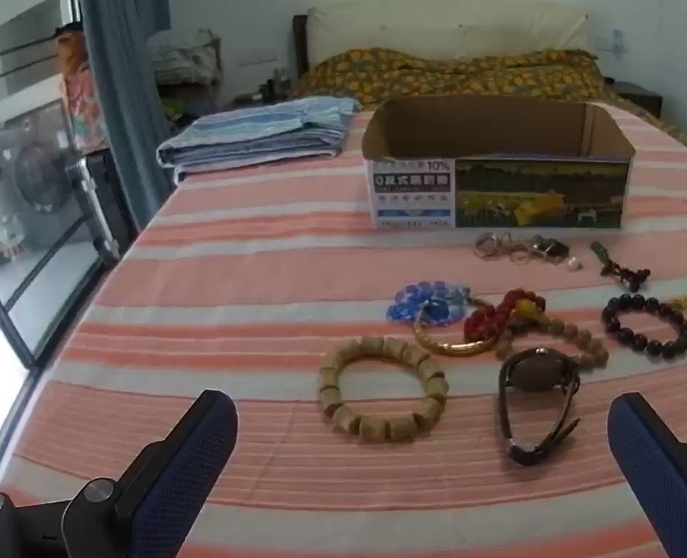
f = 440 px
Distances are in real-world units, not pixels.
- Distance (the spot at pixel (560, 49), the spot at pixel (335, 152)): 2.14 m.
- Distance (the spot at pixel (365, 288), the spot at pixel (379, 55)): 2.03 m.
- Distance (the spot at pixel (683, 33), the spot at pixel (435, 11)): 1.56 m.
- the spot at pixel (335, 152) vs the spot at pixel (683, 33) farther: The spot at pixel (683, 33).
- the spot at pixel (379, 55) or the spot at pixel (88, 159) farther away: The spot at pixel (379, 55).
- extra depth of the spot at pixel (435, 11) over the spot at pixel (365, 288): 1.68 m.
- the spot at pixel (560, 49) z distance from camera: 2.05 m.
